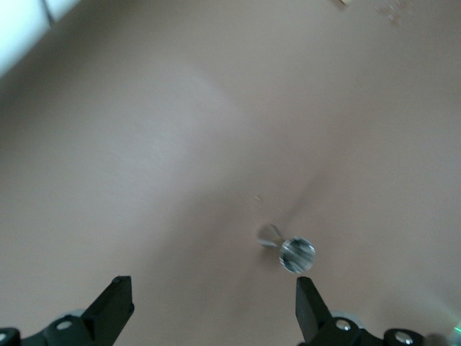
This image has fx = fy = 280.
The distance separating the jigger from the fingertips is 0.29 m.
